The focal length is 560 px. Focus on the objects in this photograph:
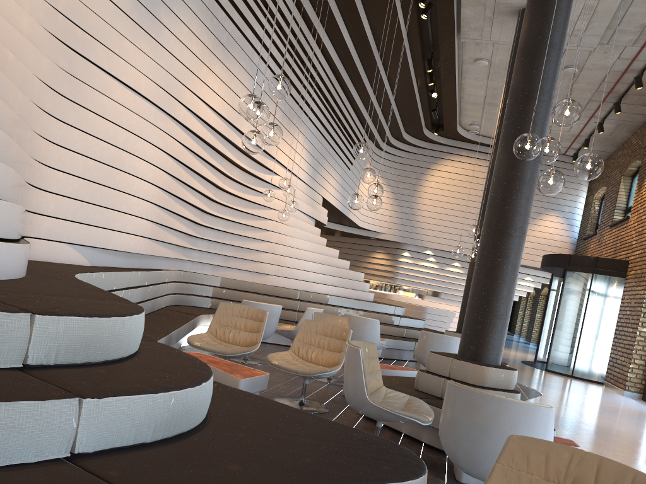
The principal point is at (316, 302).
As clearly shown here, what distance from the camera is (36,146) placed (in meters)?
3.86

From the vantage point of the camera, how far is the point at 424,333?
7090mm

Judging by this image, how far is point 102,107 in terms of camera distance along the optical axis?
4599mm

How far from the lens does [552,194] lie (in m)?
3.48

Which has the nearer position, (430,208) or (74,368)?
(74,368)

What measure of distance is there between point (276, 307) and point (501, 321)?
9.47 ft

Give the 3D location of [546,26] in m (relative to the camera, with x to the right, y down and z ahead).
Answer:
(1.91, -2.29, 4.63)

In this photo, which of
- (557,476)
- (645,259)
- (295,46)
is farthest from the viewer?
(645,259)

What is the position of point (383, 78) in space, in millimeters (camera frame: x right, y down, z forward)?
(1418, -4761, 11827)

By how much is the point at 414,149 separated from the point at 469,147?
64.1 inches

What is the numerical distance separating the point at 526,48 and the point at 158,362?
4233 millimetres

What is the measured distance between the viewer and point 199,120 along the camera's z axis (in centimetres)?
627

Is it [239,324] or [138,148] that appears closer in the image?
[138,148]

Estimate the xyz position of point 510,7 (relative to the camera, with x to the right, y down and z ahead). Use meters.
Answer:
(3.11, -4.74, 8.92)

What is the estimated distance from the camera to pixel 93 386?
164 cm

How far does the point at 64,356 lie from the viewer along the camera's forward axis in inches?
70.2

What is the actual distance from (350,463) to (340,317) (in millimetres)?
5039

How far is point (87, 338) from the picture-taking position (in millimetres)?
1843

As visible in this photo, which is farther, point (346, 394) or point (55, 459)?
point (346, 394)

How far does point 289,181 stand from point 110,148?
3166 millimetres

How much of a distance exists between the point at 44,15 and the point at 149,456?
3.53 meters

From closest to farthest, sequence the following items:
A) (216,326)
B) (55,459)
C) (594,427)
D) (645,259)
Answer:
(55,459) → (216,326) → (594,427) → (645,259)

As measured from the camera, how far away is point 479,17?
30.9 ft
